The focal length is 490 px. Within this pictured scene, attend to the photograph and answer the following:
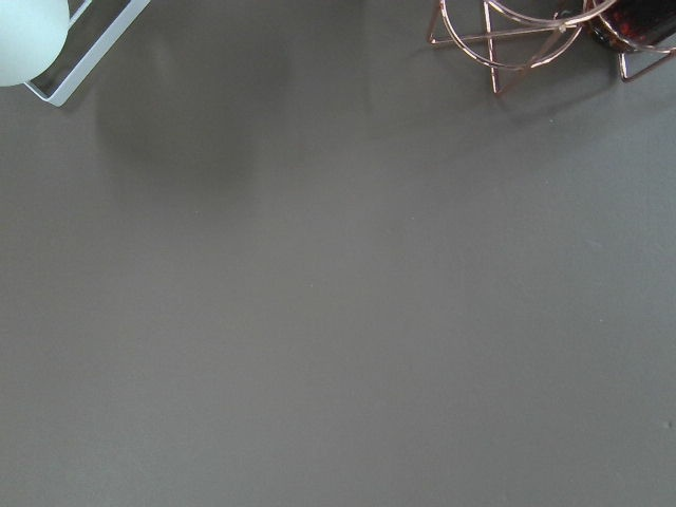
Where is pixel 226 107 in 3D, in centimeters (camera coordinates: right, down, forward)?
(-8.1, -10.8, 35.7)

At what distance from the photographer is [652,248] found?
0.344 meters

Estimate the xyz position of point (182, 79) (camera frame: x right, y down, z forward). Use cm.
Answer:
(-11.4, -12.9, 35.9)

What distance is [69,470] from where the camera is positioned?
367 mm

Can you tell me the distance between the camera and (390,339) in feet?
1.161

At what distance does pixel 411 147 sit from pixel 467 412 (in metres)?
0.194

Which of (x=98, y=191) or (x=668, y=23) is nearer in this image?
(x=668, y=23)

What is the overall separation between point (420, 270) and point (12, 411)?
323mm

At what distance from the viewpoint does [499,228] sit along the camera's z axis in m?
0.349

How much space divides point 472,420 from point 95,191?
321 millimetres

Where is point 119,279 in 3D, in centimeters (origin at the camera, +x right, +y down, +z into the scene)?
(-16.1, 1.7, 36.3)

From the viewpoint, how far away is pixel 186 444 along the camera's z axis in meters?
0.362

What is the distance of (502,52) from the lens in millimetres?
347

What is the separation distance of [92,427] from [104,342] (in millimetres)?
64

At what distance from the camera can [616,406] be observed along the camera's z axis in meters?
0.346

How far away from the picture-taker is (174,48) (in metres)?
0.358

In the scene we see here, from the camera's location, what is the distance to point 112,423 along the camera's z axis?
0.364 m

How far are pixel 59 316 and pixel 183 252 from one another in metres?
0.105

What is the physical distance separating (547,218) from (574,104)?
0.082m

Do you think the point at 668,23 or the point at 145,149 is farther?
the point at 145,149
